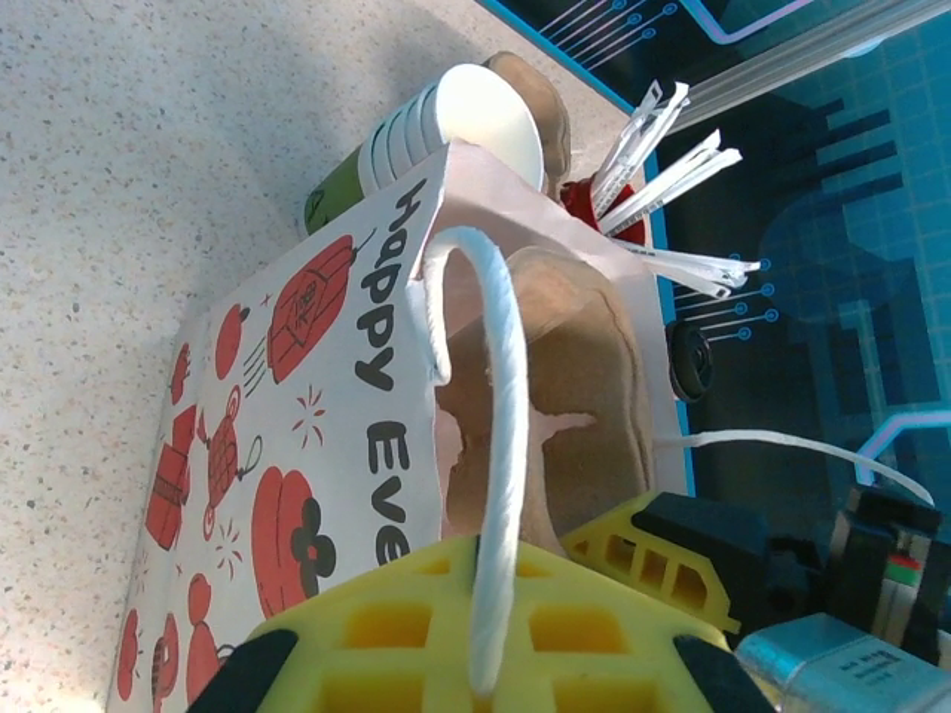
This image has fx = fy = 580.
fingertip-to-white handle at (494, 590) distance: 2.9 centimeters
